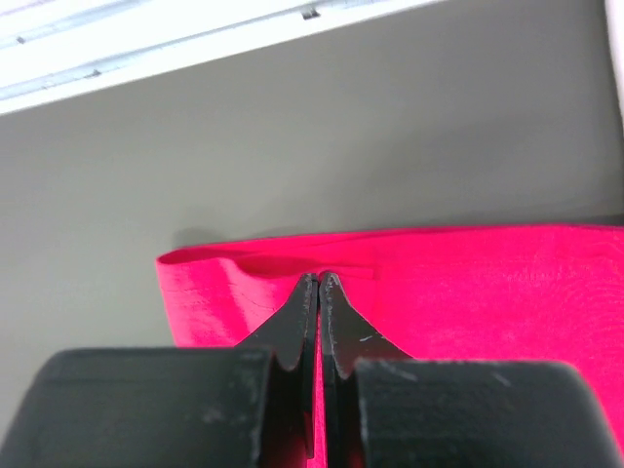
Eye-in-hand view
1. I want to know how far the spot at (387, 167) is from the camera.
0.167 m.
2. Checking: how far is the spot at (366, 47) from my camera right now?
0.160 m.
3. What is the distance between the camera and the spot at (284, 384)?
0.044 m.
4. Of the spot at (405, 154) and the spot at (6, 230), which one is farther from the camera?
The spot at (6, 230).
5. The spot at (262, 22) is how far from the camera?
0.182 m.
